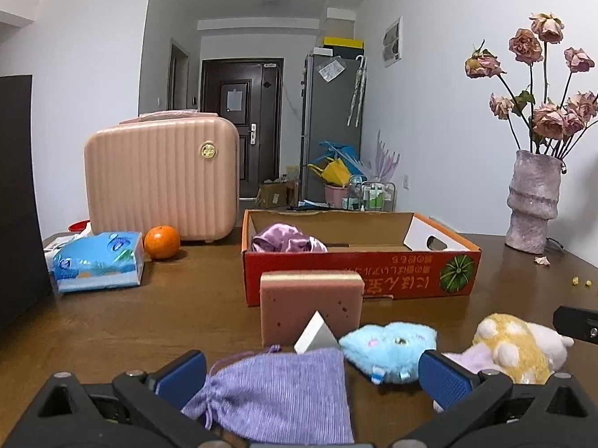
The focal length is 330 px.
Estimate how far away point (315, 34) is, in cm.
380.5
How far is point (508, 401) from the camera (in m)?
0.080
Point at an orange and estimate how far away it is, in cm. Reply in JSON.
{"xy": [163, 241], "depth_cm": 50.5}
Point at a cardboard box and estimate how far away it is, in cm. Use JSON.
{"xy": [403, 255], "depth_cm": 39.9}
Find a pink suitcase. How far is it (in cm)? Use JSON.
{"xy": [155, 169], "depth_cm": 52.3}
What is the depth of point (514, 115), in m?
0.920
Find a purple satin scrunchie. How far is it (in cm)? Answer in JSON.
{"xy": [282, 237], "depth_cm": 41.8}
